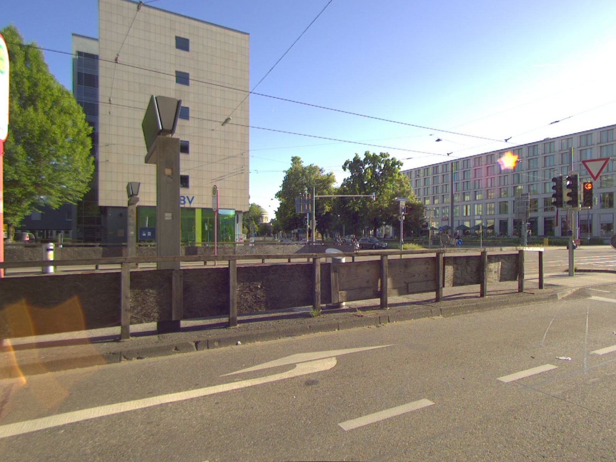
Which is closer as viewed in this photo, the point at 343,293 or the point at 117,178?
the point at 343,293

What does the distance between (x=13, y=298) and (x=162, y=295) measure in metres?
1.60

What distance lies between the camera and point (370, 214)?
2693 inches

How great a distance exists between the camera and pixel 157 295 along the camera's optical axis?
524 cm

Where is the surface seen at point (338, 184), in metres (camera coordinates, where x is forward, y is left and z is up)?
(78.84, -6.52, 9.33)

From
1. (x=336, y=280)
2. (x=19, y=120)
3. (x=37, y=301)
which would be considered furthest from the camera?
(x=19, y=120)

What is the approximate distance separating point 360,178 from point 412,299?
201 feet

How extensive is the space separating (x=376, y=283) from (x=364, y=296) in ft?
1.09

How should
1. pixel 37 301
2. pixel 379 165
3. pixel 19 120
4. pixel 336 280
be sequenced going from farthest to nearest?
pixel 379 165, pixel 19 120, pixel 336 280, pixel 37 301

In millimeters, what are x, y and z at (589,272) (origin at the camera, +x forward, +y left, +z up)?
(13324, -10296, -1440)

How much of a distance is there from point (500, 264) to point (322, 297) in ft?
16.2

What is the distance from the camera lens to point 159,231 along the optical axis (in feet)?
17.6

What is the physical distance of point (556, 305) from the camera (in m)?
7.81

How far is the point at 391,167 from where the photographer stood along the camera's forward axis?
67840 mm

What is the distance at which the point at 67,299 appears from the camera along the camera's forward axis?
189 inches

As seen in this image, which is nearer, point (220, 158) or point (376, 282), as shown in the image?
point (376, 282)

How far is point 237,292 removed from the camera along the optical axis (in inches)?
229

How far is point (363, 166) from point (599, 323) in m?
64.0

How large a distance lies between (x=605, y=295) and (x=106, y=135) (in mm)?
38238

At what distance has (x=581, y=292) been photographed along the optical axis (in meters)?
9.38

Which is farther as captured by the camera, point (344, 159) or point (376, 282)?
point (344, 159)

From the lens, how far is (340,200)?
7149cm

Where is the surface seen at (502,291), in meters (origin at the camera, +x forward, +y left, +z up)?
(8.83, -4.66, -1.38)
